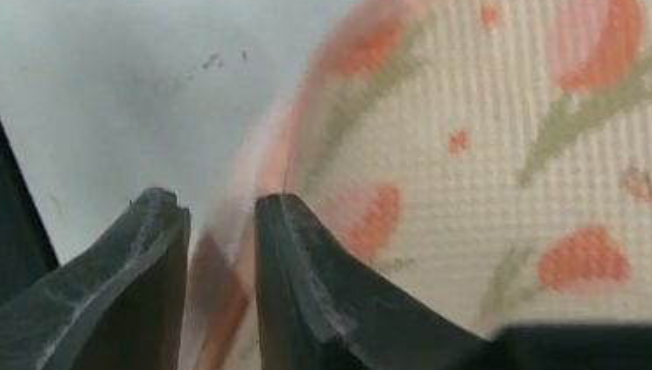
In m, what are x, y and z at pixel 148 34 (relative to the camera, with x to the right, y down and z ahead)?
(-0.084, -0.071, 0.347)

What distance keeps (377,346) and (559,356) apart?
4.3cm

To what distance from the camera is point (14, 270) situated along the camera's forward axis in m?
0.341

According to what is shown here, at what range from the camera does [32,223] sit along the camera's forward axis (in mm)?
345

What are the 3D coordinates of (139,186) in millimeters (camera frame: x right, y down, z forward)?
(-83, 1, 332)

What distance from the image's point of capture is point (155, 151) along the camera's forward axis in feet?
1.093

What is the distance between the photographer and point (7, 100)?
0.367 meters

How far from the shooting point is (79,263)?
101mm

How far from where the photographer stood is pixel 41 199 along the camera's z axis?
0.348m

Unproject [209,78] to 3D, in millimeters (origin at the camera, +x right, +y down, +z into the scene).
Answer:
(-52, -47, 331)

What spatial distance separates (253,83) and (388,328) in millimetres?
250

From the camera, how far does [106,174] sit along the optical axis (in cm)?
33.9

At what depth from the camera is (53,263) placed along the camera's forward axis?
0.340m

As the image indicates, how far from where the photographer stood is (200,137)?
32.7 cm

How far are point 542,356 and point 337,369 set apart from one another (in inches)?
1.53

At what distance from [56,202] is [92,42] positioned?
0.079 metres
